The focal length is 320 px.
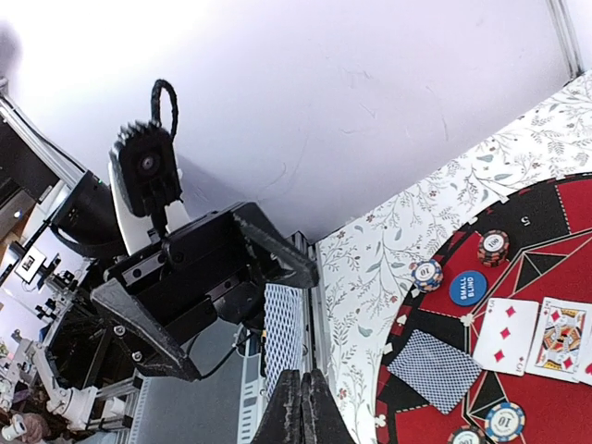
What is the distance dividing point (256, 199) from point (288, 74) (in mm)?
260

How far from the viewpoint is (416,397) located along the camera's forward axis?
292mm

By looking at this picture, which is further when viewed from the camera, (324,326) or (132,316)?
(324,326)

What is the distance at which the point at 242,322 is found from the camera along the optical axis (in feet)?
1.59

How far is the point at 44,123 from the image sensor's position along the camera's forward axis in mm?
522

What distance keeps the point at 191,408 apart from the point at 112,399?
0.39 meters

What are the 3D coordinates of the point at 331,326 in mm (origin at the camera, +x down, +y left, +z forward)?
(157, -50, 448)

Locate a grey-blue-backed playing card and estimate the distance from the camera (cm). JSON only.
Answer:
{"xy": [435, 370], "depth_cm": 29.9}

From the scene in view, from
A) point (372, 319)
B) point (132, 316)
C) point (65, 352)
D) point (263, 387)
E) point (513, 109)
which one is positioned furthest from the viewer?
point (65, 352)

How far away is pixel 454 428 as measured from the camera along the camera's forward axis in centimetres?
24.0

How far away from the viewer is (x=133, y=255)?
189 millimetres

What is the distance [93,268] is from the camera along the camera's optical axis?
3.14 m

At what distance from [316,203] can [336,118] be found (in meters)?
0.18

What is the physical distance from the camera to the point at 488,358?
0.27 metres

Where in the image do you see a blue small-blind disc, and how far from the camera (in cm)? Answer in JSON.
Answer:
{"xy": [467, 287], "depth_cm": 34.0}

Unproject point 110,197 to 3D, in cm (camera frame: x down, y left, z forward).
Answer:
(-1.8, 15.1, 22.4)

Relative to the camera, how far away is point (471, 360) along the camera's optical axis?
27.6 centimetres

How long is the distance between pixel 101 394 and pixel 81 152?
0.71 meters

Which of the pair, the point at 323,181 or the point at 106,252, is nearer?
the point at 106,252
